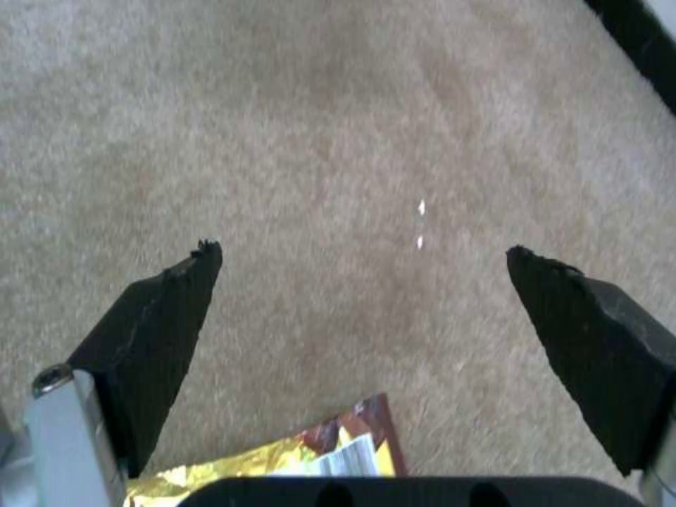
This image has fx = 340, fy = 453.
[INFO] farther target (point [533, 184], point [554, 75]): Point [554, 75].
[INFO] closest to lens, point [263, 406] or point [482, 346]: Point [263, 406].
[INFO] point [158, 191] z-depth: 25.2 cm.
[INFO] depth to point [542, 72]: 43.0 cm.
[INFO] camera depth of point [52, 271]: 21.5 cm.
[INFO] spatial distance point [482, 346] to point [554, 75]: 31.7 cm.
